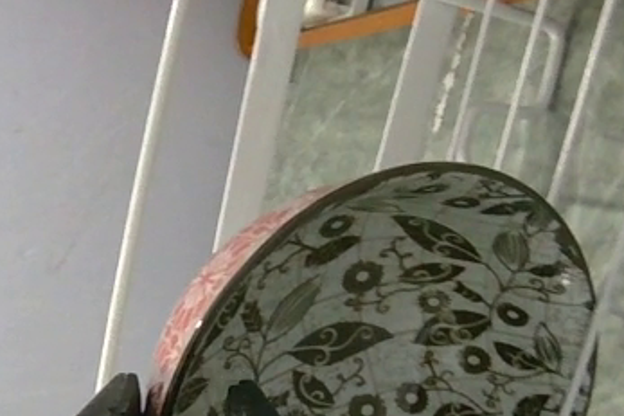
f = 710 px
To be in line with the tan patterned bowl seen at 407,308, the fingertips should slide 54 millimeters to the right.
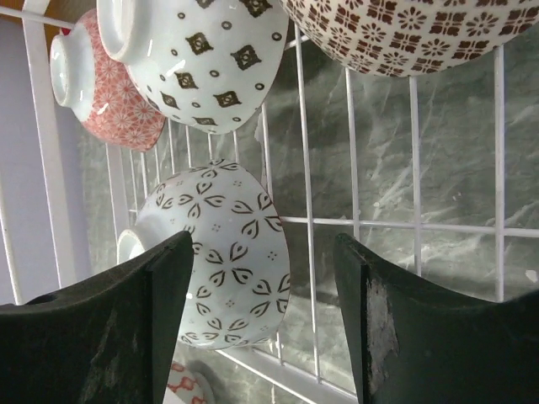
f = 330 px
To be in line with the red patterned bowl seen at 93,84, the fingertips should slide 123 millimeters to the left.
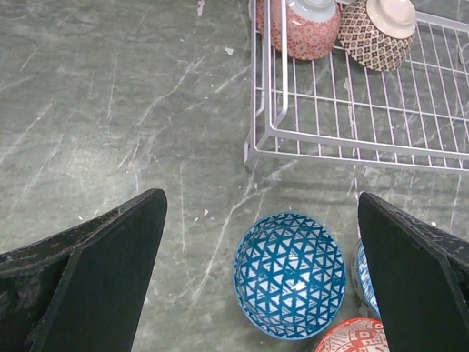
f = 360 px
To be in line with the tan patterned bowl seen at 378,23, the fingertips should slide 141 millimeters to the right.
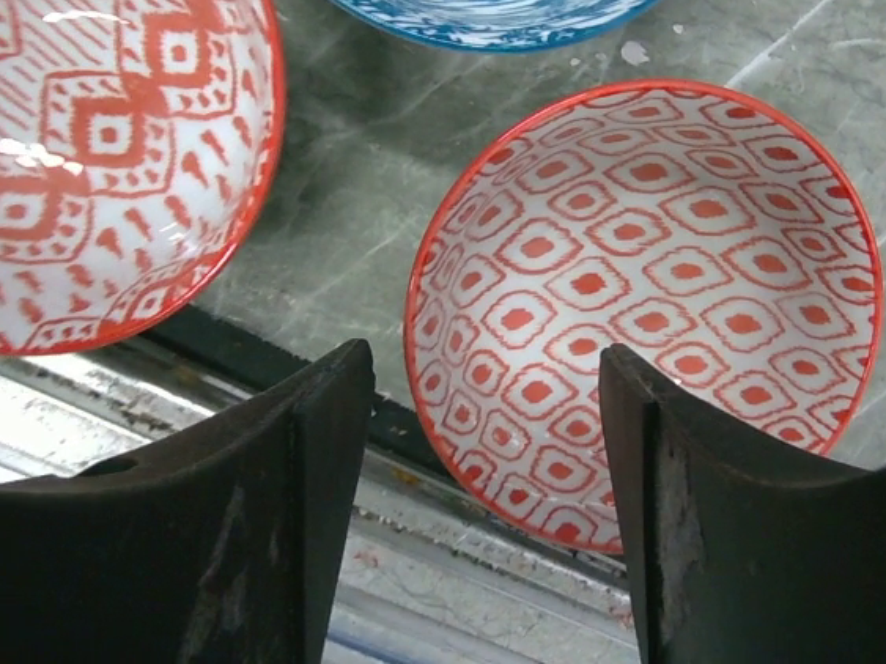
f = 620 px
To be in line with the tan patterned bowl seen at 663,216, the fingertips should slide 49 millimeters to the right.
